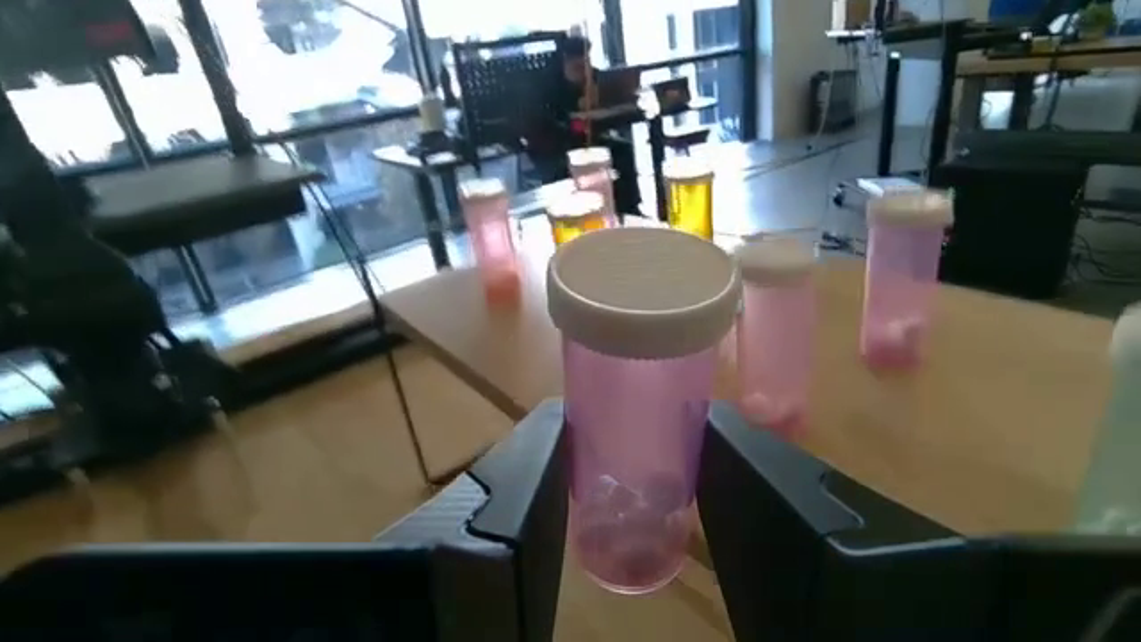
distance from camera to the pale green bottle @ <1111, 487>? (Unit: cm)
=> ~13.9 cm
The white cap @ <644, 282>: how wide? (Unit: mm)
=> ~26 mm
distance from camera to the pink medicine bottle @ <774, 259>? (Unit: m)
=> ~0.168 m
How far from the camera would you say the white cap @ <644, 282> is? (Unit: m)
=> ~0.078 m
